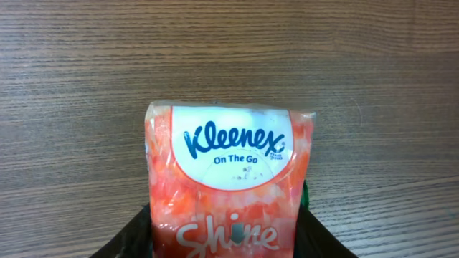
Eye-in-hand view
(1) How far from the camera would you say the packet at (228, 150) is?
Solution: 2.7 inches
(2) how far left right up down to get on the packet
Solution: 0.0 inches right, then 1.4 inches up
